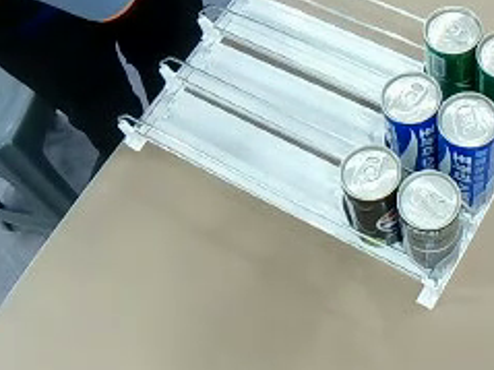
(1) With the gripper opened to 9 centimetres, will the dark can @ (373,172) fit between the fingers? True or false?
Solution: True.
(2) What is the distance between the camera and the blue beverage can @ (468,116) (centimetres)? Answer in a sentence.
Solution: The blue beverage can @ (468,116) sits 59.9 centimetres from the camera.
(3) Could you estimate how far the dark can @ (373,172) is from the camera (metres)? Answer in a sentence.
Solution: The dark can @ (373,172) appears at a camera distance of 0.610 metres.
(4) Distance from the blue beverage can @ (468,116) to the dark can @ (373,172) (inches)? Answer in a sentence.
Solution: A string stretched from the dark can @ (373,172) to the blue beverage can @ (468,116) would measure 3.6 inches.
